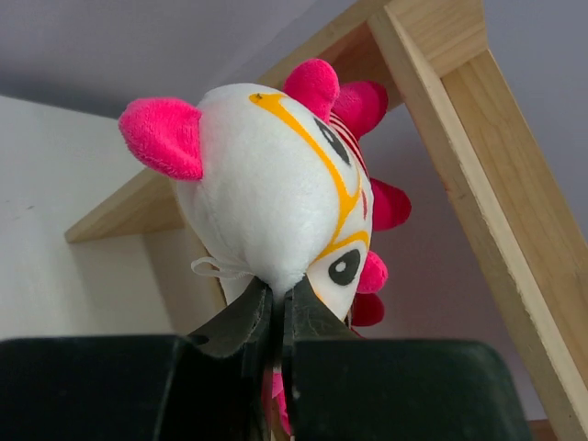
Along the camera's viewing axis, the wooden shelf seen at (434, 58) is 0.311 meters out.
